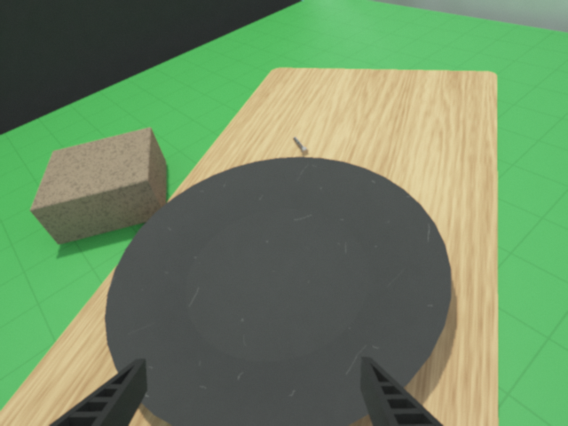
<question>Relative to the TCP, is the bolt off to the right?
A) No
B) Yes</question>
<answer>B) Yes</answer>
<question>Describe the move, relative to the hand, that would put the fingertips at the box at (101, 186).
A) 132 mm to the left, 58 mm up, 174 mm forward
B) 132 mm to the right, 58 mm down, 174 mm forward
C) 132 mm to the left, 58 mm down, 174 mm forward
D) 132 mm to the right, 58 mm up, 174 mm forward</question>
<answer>A) 132 mm to the left, 58 mm up, 174 mm forward</answer>
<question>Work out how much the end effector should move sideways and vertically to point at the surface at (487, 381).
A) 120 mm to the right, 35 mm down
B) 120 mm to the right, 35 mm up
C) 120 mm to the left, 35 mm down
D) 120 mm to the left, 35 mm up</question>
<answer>A) 120 mm to the right, 35 mm down</answer>
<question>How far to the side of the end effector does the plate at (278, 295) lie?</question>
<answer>9 mm to the right</answer>
